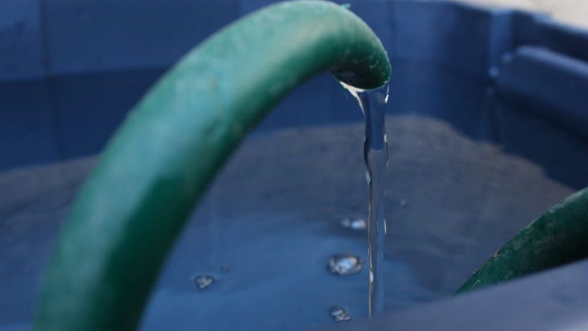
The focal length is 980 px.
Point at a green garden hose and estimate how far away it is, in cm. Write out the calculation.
Pixel: (188, 154)
Opposite edges: (35, 325), (328, 3)
Size in the image = sqrt((328 - 35)**2 + (325 - 3)**2) = 435 px
Actual size ~ 10.5 cm
Distance = focal length * actual size / size in the image = 980 * 10.5 / 435 = 23.7 cm
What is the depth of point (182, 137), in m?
0.235
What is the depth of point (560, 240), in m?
0.300
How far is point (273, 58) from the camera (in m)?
0.258
